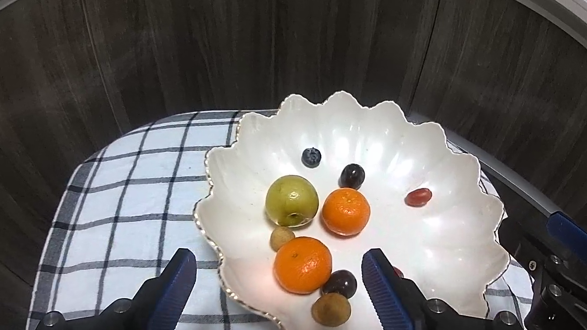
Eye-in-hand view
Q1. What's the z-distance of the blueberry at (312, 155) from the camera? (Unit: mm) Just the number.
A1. 306

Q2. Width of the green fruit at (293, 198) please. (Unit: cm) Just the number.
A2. 4.7

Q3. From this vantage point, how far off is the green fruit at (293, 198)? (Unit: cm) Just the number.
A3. 23.0

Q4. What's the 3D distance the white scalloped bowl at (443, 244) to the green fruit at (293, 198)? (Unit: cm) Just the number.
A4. 16.5

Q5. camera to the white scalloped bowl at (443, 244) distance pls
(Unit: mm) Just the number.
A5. 234

